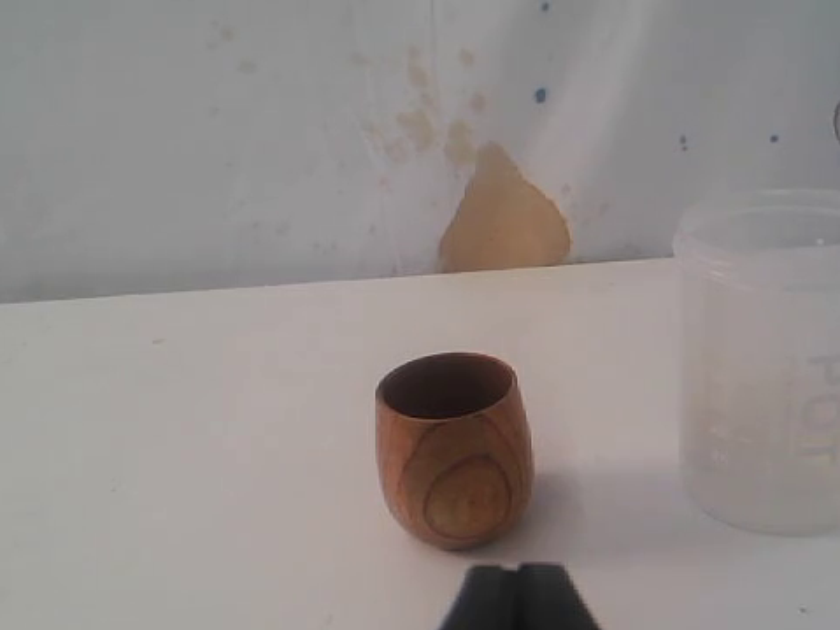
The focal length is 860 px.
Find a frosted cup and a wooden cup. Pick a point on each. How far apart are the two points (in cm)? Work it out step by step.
Frosted cup: at (793, 272), depth: about 34.7 cm
Wooden cup: at (451, 420), depth: about 36.9 cm
Difference in the image plane: about 15.1 cm
Depth difference = 36.9 - 34.7 = 2.2 cm
Total distance = sqrt(difference in the image plane^2 + depth difference^2) = sqrt(15.1^2 + 2.2^2) = 15.3 cm
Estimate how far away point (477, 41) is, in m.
0.652
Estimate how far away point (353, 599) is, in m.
0.385
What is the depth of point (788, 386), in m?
0.366
